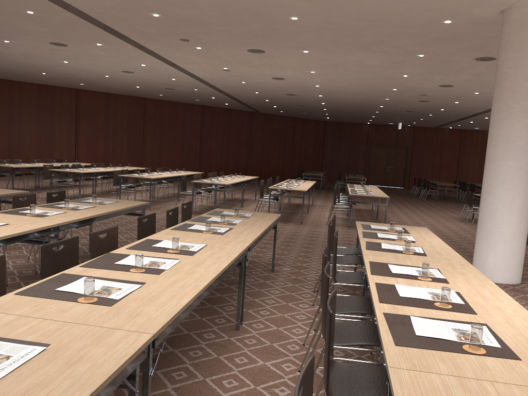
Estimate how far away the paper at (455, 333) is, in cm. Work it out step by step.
Edge pixels: (412, 325), (494, 337)
Physical size ≈ 43.6 cm
Apparent size = √((494 − 412)² + (337 − 325)²) = 83 px
Focal length ≈ 460 px
Depth = focal length × physical size / apparent size = 460 × 43.6 / 83 = 241.6 cm
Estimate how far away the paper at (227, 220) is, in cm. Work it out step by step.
Edge pixels: (208, 218), (241, 221)
Physical size ≈ 39.8 cm
Apparent size = √((241 − 208)² + (221 − 218)²) = 33 px
Depth = focal length × physical size / apparent size = 460 × 39.8 / 33 = 554.8 cm
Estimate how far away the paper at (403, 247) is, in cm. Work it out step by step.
Edge pixels: (381, 245), (423, 250)
Physical size ≈ 42.4 cm
Apparent size = √((423 − 381)² + (250 − 245)²) = 42 px
Depth = focal length × physical size / apparent size = 460 × 42.4 / 42 = 464.4 cm
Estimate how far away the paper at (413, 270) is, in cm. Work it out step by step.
Edge pixels: (389, 268), (441, 273)
Physical size ≈ 42.1 cm
Apparent size = √((441 − 389)² + (273 − 268)²) = 52 px
Depth = focal length × physical size / apparent size = 460 × 42.1 / 52 = 372.4 cm
